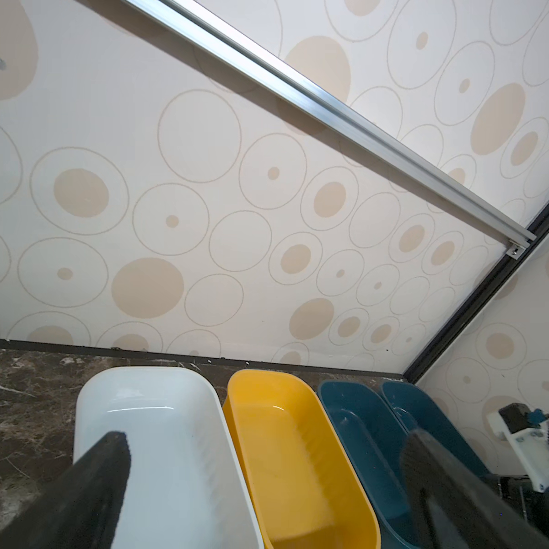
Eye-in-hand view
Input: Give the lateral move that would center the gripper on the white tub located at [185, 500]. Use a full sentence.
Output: The horizontal offset in the image from the tool tip to the white tub located at [185, 500] is 86 millimeters to the left.
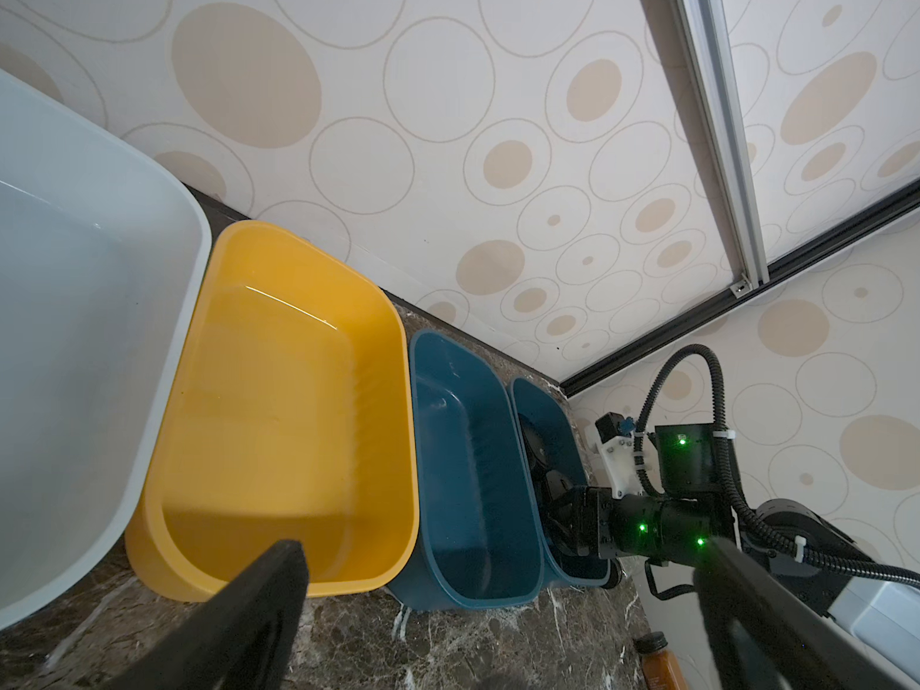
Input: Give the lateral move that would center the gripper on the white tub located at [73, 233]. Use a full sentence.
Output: The horizontal offset in the image from the tool tip to the white tub located at [73, 233] is 268 millimeters to the left.
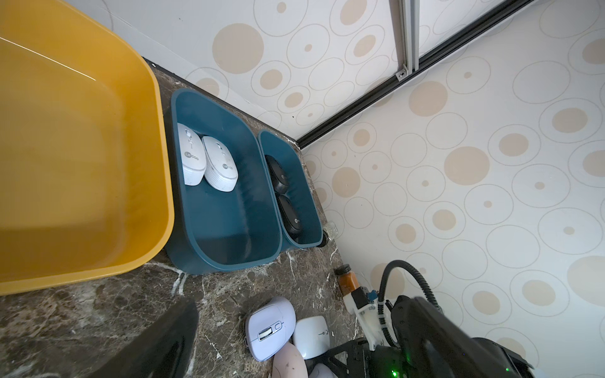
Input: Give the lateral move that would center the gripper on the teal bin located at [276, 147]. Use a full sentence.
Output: The horizontal offset in the image from the tool tip to the teal bin located at [276, 147] is 58 millimeters to the left.
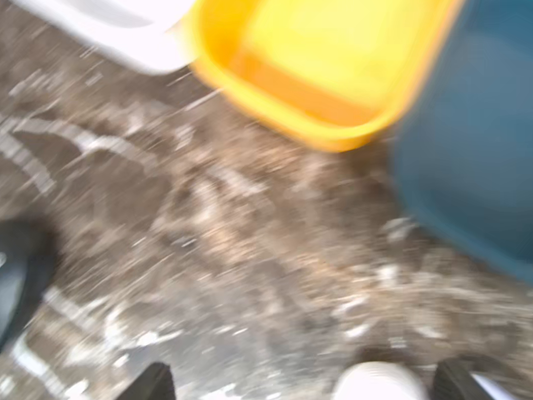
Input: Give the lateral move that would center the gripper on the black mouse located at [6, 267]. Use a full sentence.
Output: The horizontal offset in the image from the tool tip to the black mouse located at [6, 267] is 210 millimeters to the left.
